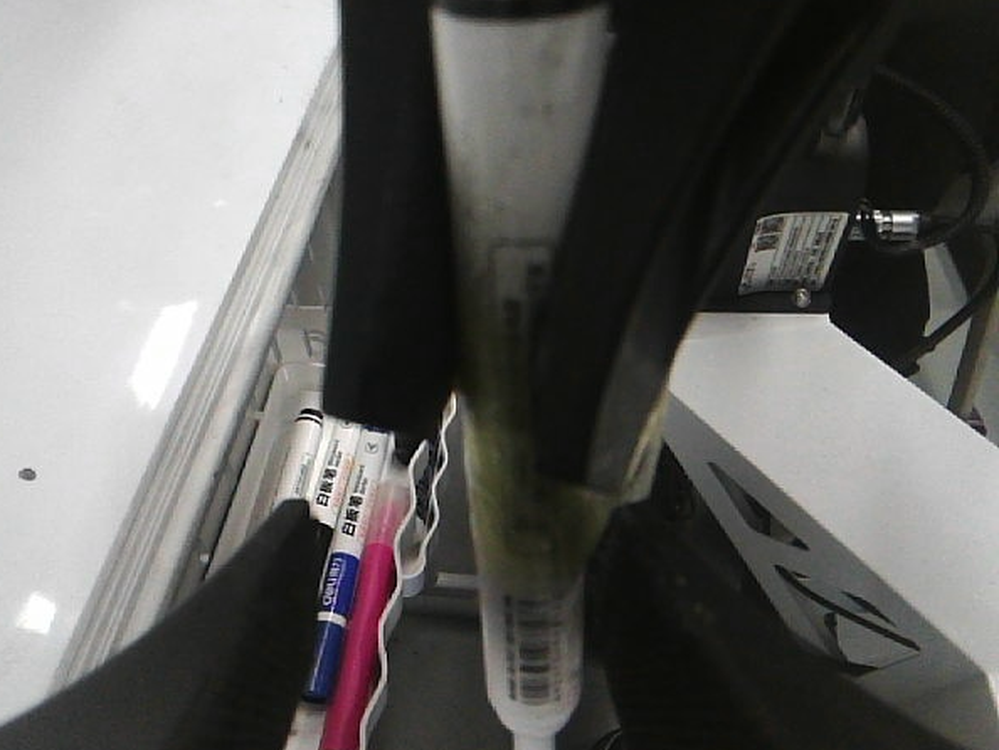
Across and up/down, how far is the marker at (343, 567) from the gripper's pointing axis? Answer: You'd move 5.1 cm left and 16.7 cm down.
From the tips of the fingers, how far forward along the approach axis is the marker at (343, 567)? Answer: Close to 22.3 cm.
